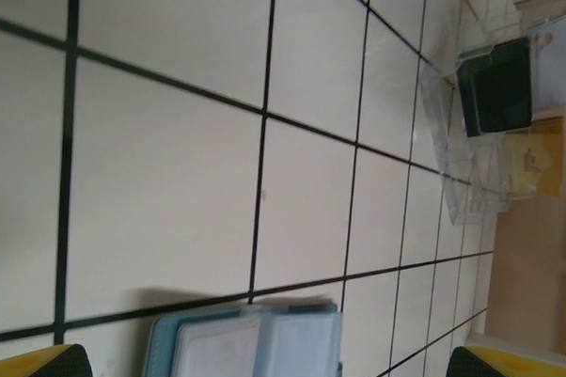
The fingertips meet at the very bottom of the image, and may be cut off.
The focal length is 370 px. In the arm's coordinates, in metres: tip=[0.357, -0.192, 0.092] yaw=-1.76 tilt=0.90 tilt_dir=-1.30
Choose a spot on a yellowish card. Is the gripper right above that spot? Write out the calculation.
Yellowish card: at (530, 160)
Going straight down, the gripper lands at: (113, 298)
Offset right in the image ≈ 0.436 m
Offset up in the image ≈ 0.074 m
Image right, in the arm's axes = (cos(yaw), sin(yaw)) = (cos(-1.76), sin(-1.76)) = (-0.188, -0.982)
Image up, in the arm's axes = (-sin(yaw), cos(yaw)) = (0.982, -0.188)
Move = offset right · image right + offset up · image up = 0.436 · (-0.188, -0.982) + 0.074 · (0.982, -0.188) = (-0.009, -0.442) m
Goal = tip + move = (0.357, -0.192) + (-0.009, -0.442) = (0.348, -0.634) m
Distance to move = √((-0.009)² + (-0.442)²) = 0.442 m
Lined up (within 0.02 m)? 0.442 ≥ 0.02, so no
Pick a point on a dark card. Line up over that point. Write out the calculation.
Dark card: at (500, 86)
Going straight down, the gripper lands at: (113, 298)
Offset right in the image ≈ 0.345 m
Offset up in the image ≈ 0.138 m
Image right, in the arm's axes = (cos(yaw), sin(yaw)) = (cos(-1.76), sin(-1.76)) = (-0.188, -0.982)
Image up, in the arm's axes = (-sin(yaw), cos(yaw)) = (0.982, -0.188)
Move = offset right · image right + offset up · image up = 0.345 · (-0.188, -0.982) + 0.138 · (0.982, -0.188) = (0.071, -0.365) m
Goal = tip + move = (0.357, -0.192) + (0.071, -0.365) = (0.428, -0.557) m
Distance to move = √(0.071² + (-0.365)²) = 0.372 m
Already lined up (within 0.02 m)? 0.372 ≥ 0.02, so no
